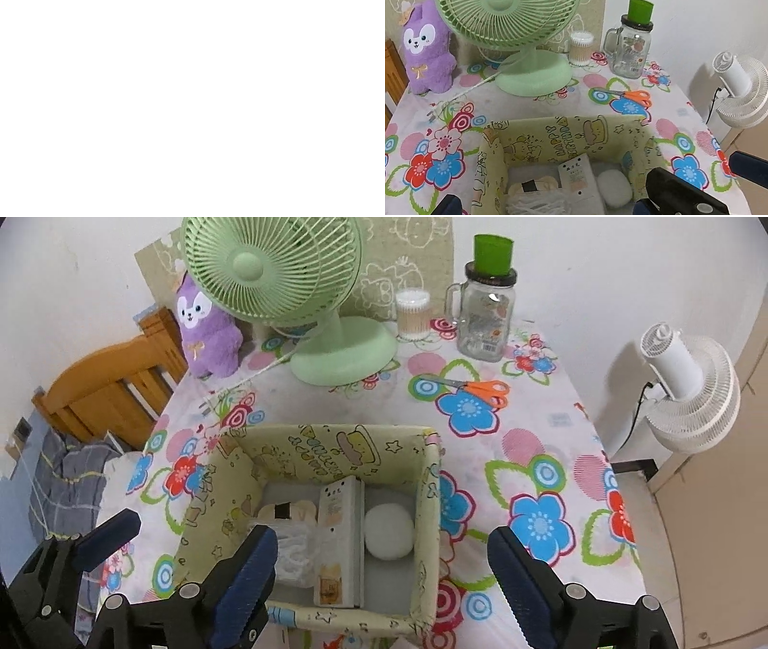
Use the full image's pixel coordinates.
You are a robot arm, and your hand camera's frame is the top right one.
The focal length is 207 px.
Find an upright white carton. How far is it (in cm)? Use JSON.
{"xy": [584, 198], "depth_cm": 23.8}
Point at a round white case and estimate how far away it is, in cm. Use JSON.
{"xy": [614, 188], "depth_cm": 25.3}
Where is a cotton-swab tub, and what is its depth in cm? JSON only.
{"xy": [581, 47], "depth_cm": 43.8}
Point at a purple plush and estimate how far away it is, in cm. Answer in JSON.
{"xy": [428, 47], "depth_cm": 35.8}
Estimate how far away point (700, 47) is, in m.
0.538
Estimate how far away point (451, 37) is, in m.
0.436
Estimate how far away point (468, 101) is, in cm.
40.8
